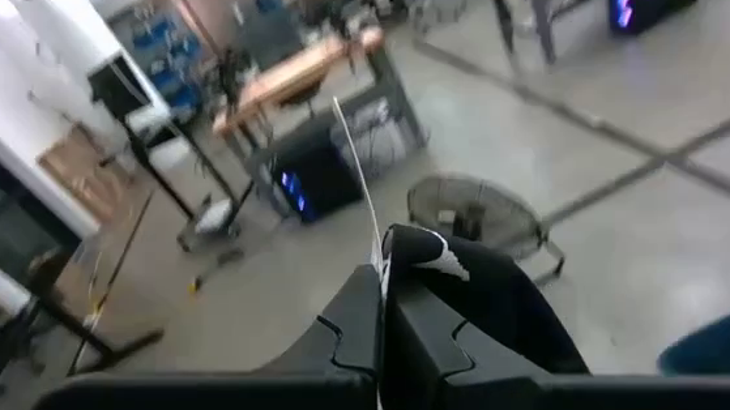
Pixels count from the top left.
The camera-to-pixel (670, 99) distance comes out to 223 centimetres.
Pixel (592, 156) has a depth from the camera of 219 centimetres.
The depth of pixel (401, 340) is 8 centimetres.
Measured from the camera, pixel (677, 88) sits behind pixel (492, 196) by 62 centimetres.
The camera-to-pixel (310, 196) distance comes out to 290 centimetres.
